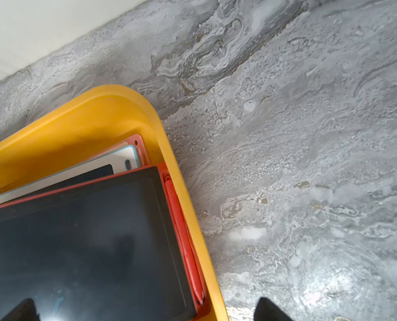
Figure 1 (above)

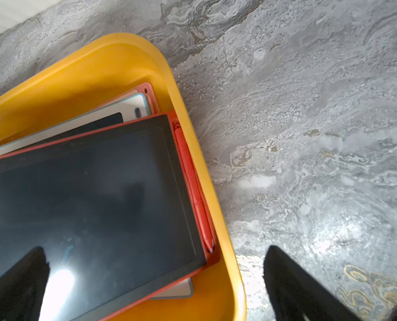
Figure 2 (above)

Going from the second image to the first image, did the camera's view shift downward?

no

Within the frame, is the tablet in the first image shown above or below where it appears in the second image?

below

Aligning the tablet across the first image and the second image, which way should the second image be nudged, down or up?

down

